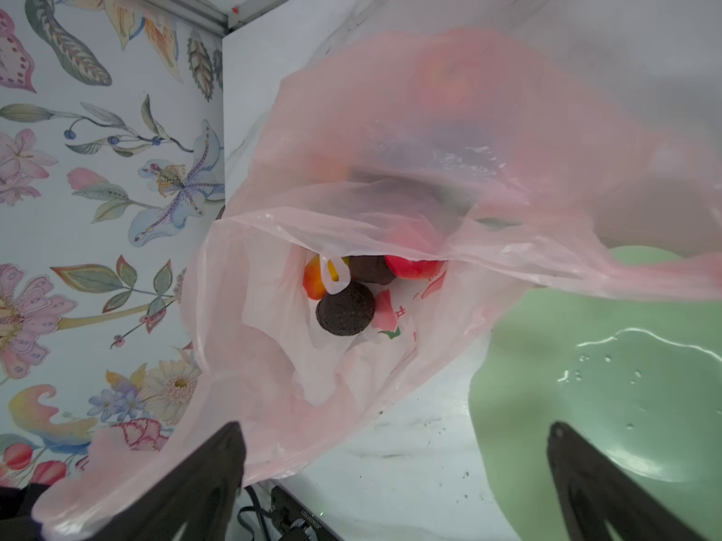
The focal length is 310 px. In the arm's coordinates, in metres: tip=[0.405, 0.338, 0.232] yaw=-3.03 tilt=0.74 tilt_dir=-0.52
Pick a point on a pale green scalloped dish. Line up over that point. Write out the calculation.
Pale green scalloped dish: at (706, 392)
Where the gripper would land: (538, 312)
Gap right in the picture ≈ 0.105 m
Gap up in the picture ≈ -0.038 m
Picture right, in the arm's axes = (cos(yaw), sin(yaw)) = (cos(-3.03), sin(-3.03)) = (-0.994, -0.111)
Picture up, in the arm's axes = (-sin(yaw), cos(yaw)) = (0.111, -0.994)
Move = gap right · picture right + gap up · picture up = 0.105 · (-0.994, -0.111) + (-0.038) · (0.111, -0.994) = (-0.109, 0.026) m
Goal = tip + move = (0.405, 0.338) + (-0.109, 0.026) = (0.296, 0.364) m
Distance to move = √((-0.109)² + 0.026²) = 0.112 m
Lined up already (within 0.02 m)? 0.112 ≥ 0.02, so no
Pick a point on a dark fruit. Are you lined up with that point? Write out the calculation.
Dark fruit: at (344, 311)
Where the gripper would land: (538, 312)
Gap right in the picture ≈ -0.178 m
Gap up in the picture ≈ -0.010 m
Picture right, in the arm's axes = (cos(yaw), sin(yaw)) = (cos(-3.03), sin(-3.03)) = (-0.994, -0.111)
Picture up, in the arm's axes = (-sin(yaw), cos(yaw)) = (0.111, -0.994)
Move = gap right · picture right + gap up · picture up = -0.178 · (-0.994, -0.111) + (-0.010) · (0.111, -0.994) = (0.176, 0.030) m
Goal = tip + move = (0.405, 0.338) + (0.176, 0.030) = (0.581, 0.368) m
Distance to move = √(0.176² + 0.030²) = 0.179 m
Lined up (within 0.02 m)? 0.179 ≥ 0.02, so no
